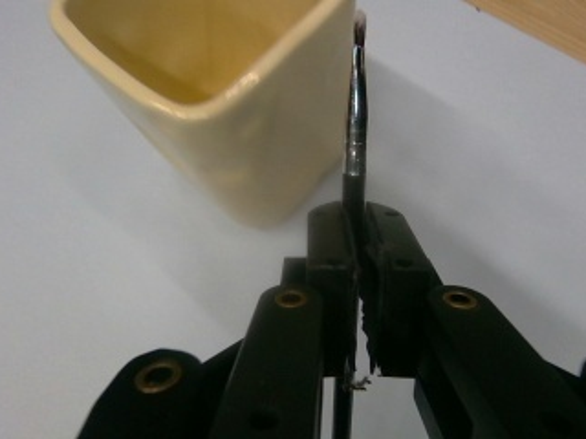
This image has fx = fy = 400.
The distance from the camera to the brush @ (356, 117) is 10.1cm.
Out of the surface at (240, 46) and the surface at (445, 57), closest to the camera is the surface at (240, 46).
The actual distance between the surface at (306, 172) and the brush @ (356, 117) is close to 8.4cm.
